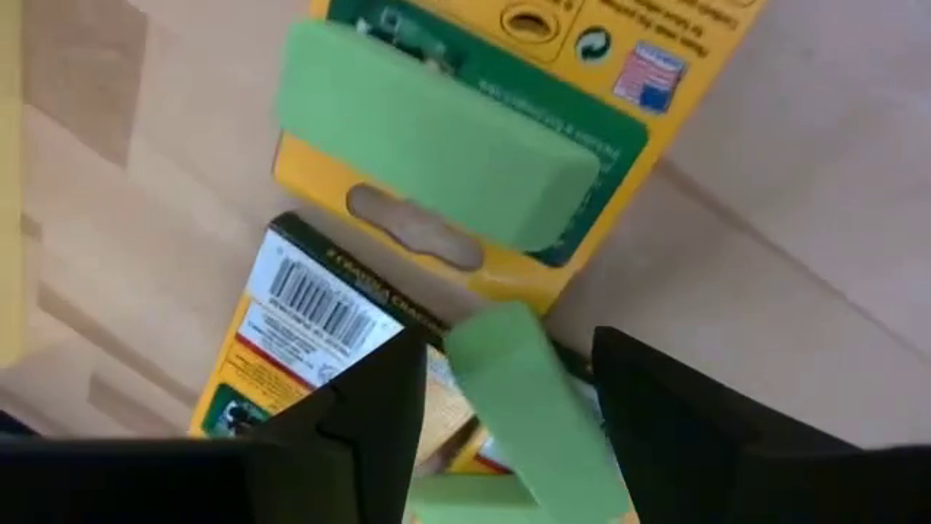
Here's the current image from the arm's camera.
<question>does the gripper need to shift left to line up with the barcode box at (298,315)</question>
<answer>Yes</answer>
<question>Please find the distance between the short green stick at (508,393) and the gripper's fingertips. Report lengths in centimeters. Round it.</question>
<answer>1</answer>
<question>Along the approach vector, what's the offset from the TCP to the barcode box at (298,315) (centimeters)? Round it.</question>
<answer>2</answer>
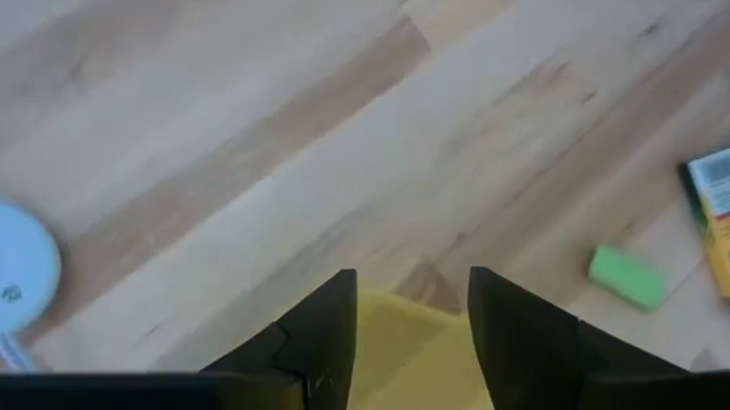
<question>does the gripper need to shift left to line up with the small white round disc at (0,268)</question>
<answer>Yes</answer>
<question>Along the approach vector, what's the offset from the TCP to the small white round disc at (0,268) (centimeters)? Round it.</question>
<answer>7</answer>
